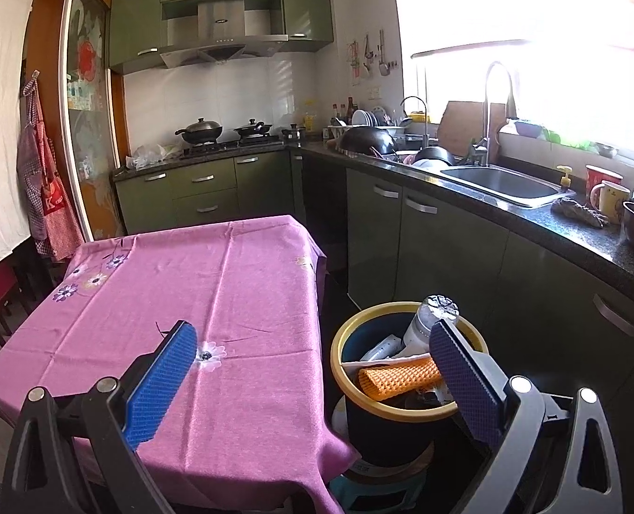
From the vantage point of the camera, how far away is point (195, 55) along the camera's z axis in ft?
5.357

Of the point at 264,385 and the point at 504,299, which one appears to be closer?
the point at 264,385

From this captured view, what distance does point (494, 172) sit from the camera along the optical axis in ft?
2.982

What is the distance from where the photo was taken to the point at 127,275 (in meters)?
0.511

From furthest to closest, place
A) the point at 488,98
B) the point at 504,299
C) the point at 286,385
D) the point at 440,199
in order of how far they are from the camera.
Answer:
the point at 488,98 > the point at 440,199 > the point at 504,299 > the point at 286,385

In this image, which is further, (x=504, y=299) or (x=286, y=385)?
(x=504, y=299)

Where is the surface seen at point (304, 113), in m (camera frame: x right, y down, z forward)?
(-0.103, -1.252, 2.289)

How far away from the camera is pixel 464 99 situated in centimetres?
114.5

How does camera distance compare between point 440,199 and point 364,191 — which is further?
point 364,191

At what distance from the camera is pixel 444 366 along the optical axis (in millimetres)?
95

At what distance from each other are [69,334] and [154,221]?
165.4 cm

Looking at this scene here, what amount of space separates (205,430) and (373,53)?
6.789ft

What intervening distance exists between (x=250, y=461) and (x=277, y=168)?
192.2 centimetres

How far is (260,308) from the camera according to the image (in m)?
0.413

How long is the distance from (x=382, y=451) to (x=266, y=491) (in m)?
0.285

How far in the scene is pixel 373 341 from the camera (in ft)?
1.557

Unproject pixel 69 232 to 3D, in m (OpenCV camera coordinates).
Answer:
(-1.288, -0.115, 1.085)

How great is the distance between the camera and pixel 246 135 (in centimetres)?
200.6

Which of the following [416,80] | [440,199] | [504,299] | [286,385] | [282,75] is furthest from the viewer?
[282,75]

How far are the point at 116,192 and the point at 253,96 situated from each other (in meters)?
1.338

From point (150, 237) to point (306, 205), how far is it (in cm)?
125.2

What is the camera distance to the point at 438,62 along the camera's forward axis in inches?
47.30

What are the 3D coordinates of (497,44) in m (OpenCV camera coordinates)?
(0.803, -0.917, 0.810)
